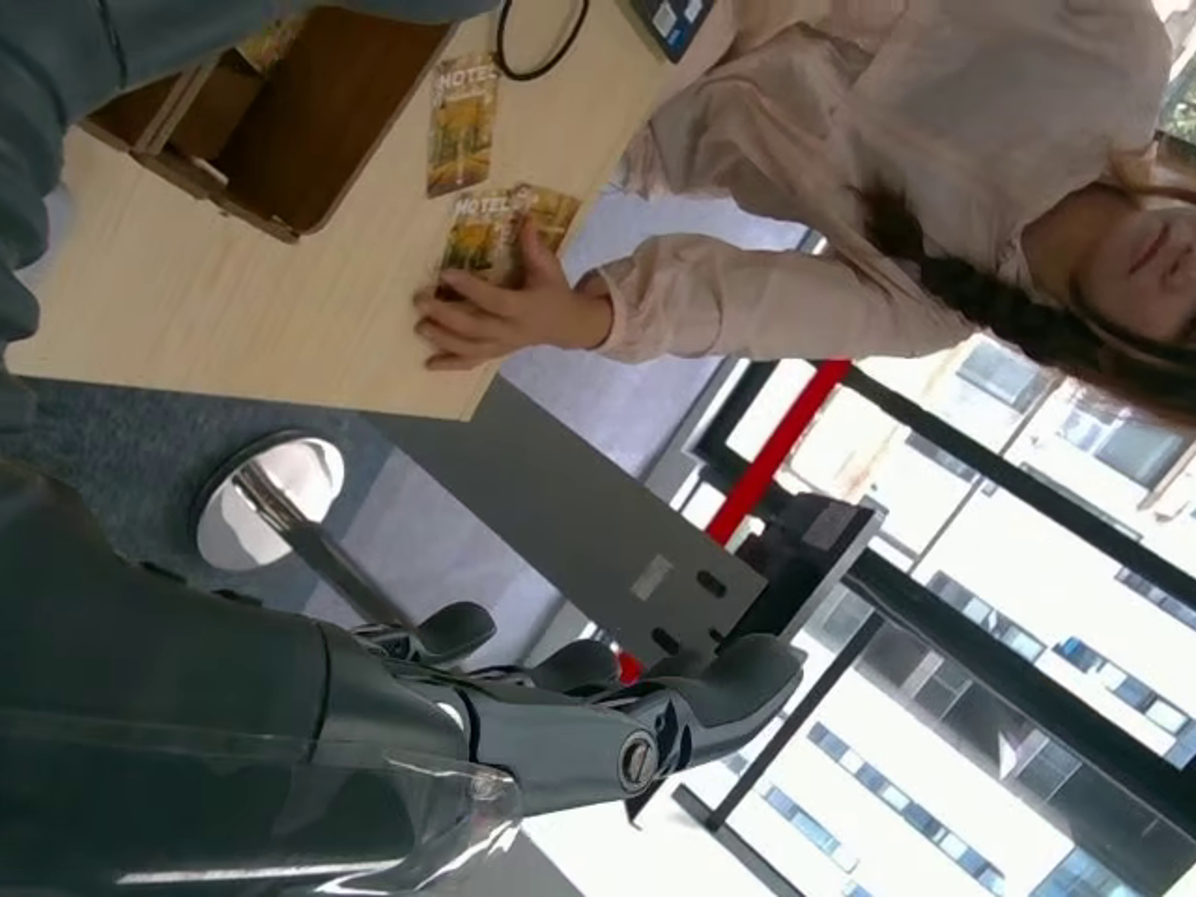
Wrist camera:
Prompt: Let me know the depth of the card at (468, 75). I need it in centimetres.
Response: It's roughly 46.3 centimetres from the lens.

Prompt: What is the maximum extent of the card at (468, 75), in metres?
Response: around 0.081 metres

